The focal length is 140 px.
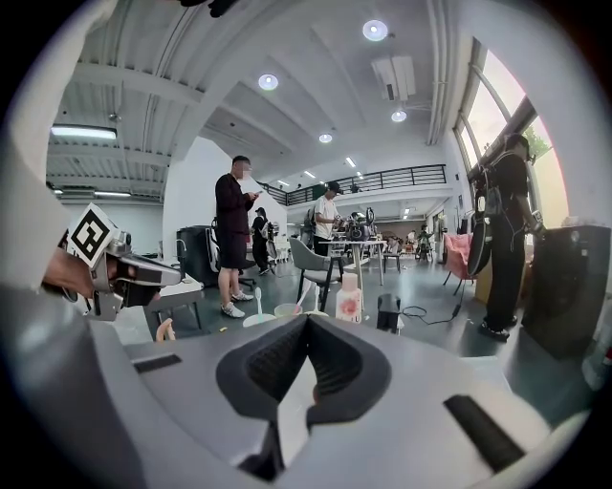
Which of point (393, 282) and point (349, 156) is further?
point (349, 156)

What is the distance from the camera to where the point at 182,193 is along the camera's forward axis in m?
2.255

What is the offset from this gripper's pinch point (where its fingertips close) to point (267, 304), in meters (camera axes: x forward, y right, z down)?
(1.597, -0.524, 0.690)

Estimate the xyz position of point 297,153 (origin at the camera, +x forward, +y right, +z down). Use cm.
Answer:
(669.1, -60.3, -472.9)

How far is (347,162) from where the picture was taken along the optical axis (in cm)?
602.6

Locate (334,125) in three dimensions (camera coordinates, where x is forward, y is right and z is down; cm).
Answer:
(536.5, 110.4, -538.3)

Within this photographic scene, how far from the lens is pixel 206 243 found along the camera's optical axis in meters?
2.164

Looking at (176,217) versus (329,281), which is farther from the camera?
(176,217)

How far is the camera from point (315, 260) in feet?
3.833

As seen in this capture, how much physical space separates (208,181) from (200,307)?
3079 mm

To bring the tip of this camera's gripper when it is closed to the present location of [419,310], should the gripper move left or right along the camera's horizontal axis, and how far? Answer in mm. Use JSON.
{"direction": "right", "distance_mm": 1209}

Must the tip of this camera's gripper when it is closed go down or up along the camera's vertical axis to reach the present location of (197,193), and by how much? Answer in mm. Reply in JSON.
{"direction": "up", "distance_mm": 1235}

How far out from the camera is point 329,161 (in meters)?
6.303

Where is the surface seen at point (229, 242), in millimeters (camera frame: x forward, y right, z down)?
(1376, -817, -31)

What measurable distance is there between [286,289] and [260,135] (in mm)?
7237

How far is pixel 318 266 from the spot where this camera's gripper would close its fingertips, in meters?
1.074

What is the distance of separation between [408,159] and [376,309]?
6314 millimetres

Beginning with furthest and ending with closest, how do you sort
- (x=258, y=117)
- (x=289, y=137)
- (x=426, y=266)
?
(x=289, y=137) > (x=258, y=117) > (x=426, y=266)

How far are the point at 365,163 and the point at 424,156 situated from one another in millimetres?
2495

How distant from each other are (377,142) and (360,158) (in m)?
0.972

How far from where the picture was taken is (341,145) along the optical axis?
18.891 ft

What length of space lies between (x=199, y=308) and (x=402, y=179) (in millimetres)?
7128

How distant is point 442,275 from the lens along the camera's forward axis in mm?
2442

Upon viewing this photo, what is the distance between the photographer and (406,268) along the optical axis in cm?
343.6

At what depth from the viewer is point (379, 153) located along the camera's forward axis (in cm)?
523.3

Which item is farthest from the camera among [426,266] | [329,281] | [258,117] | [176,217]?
[258,117]
